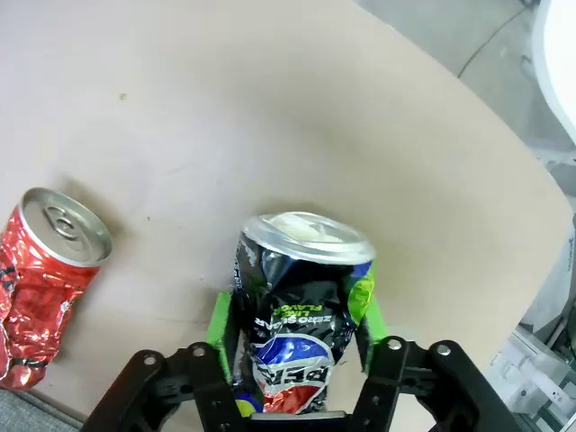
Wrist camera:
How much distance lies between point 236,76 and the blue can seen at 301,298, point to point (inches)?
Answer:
It comes to 4.0 in.
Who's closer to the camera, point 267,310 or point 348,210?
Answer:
Point 267,310, by the look of it.
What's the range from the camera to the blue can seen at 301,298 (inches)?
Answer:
The depth is 4.6 in.
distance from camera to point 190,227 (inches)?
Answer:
About 6.2 in from the camera.
